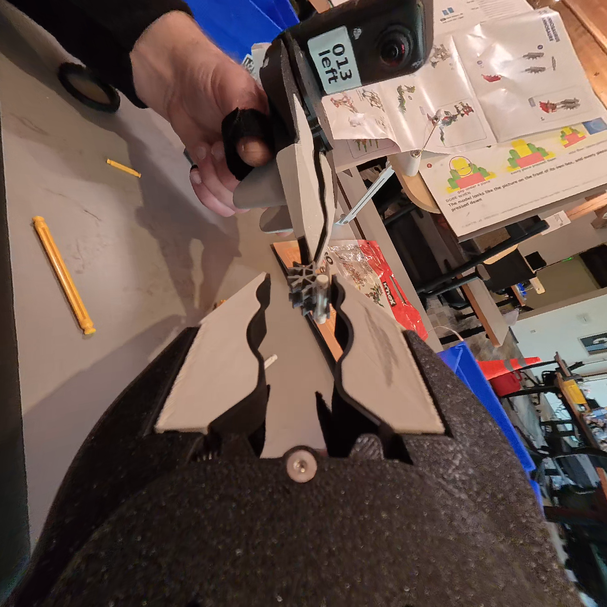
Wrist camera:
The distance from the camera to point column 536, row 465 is 289 cm.
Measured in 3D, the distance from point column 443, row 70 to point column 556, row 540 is 376 cm.
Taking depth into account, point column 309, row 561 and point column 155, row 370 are 6 cm apart.
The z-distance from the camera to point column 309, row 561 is 4 cm.
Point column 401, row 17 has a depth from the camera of 15 cm.
